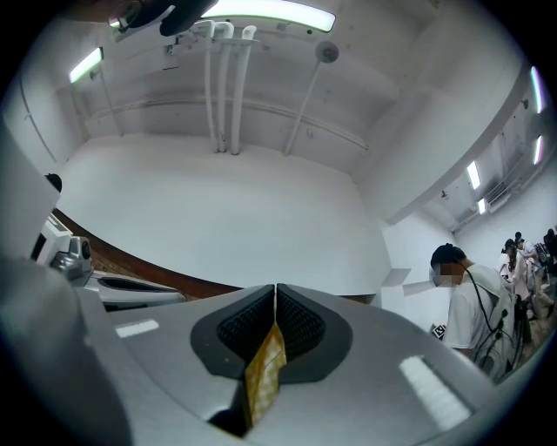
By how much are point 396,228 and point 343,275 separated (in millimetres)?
893

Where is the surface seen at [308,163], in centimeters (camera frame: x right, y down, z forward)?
(43.4, -78.8, 169.4)

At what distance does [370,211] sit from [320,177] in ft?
2.464

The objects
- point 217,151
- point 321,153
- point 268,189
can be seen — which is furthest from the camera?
point 321,153

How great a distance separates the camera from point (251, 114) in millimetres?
1293

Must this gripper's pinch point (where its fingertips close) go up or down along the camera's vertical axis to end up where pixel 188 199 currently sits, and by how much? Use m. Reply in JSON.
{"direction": "up", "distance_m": 0.244}

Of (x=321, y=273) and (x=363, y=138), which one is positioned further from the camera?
(x=363, y=138)

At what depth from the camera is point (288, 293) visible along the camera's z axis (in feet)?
0.317

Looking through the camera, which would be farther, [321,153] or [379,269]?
[321,153]

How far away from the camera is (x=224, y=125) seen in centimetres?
121.0

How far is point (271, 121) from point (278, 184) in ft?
2.661

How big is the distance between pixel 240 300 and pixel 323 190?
1.559m

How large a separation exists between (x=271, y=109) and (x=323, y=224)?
1414 millimetres

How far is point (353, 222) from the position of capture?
4.410 ft

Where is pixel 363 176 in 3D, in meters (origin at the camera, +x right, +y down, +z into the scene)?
(1.187, -0.610, 1.570)

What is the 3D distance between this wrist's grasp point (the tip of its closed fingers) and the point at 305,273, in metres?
0.948

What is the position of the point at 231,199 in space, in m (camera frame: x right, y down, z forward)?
(-0.406, -0.193, 1.124)

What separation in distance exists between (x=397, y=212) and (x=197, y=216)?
1.861 m

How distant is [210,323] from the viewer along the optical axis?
0.166 feet

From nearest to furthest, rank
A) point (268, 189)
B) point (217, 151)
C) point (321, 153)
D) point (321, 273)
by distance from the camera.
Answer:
point (321, 273), point (268, 189), point (217, 151), point (321, 153)

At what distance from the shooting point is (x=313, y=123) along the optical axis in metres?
1.325

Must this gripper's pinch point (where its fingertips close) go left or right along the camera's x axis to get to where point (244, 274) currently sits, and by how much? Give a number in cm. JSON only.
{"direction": "left", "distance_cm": 21.2}

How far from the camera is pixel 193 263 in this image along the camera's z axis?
0.803m

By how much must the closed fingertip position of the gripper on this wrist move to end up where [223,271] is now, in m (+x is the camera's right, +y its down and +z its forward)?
(-0.359, 0.292, 0.724)

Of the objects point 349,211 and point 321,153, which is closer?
point 349,211

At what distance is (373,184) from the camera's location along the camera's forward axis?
4.544 feet

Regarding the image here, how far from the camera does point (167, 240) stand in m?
0.818
